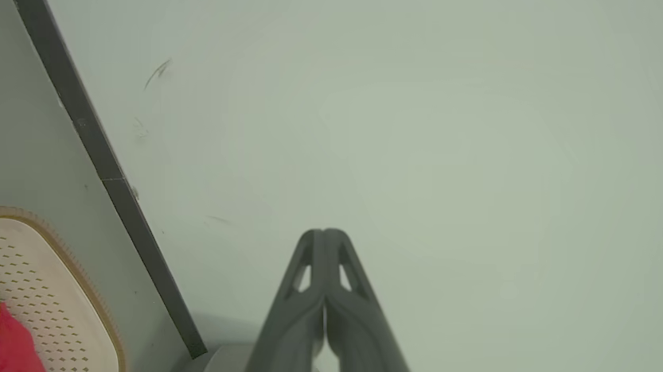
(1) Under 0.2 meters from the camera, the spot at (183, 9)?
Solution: no
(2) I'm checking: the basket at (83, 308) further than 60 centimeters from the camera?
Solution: no
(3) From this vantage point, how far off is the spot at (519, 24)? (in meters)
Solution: 0.455 meters
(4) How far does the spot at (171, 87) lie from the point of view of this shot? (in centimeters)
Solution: 54.6 centimeters
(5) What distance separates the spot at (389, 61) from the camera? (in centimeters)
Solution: 49.8 centimeters
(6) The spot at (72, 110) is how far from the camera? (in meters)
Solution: 0.571 meters
